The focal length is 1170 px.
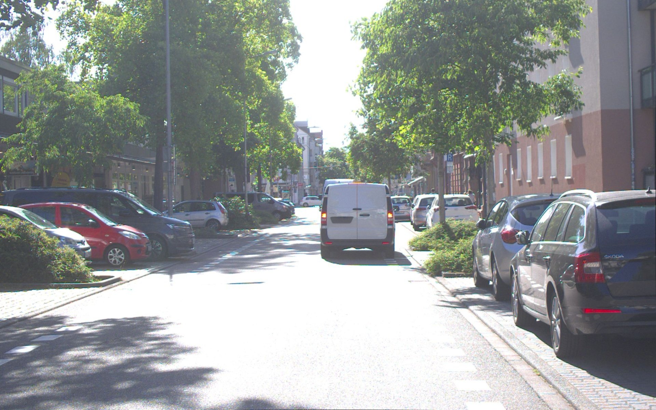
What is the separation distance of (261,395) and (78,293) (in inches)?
474

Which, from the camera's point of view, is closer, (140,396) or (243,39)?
(140,396)

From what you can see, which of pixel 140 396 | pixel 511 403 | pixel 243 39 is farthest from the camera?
pixel 243 39

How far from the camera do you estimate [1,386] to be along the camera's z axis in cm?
1018

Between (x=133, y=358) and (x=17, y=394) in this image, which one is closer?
(x=17, y=394)

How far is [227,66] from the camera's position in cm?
4771

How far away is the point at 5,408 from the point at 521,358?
476 cm

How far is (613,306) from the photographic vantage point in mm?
9535

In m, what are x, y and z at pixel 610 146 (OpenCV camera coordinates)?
(8.21, -1.57, 33.77)

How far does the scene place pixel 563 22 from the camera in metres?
21.9

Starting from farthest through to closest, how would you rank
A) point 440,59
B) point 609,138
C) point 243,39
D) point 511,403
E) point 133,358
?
point 243,39, point 609,138, point 440,59, point 133,358, point 511,403

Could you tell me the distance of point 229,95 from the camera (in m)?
52.2

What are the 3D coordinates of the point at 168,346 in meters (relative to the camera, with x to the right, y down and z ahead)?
(-1.63, 1.50, 12.13)

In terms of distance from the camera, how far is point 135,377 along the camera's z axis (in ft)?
33.1

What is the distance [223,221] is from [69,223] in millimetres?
25568

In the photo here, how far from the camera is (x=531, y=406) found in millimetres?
8509

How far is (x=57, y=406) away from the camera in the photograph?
8847 millimetres

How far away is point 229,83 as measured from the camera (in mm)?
47821

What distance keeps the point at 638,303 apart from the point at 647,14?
1003 inches

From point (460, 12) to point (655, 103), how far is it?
13949mm

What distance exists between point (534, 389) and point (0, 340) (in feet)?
23.4

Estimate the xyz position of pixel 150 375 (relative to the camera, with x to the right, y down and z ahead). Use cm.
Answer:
(-154, 153, 1031)

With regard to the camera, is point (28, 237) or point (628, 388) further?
point (28, 237)
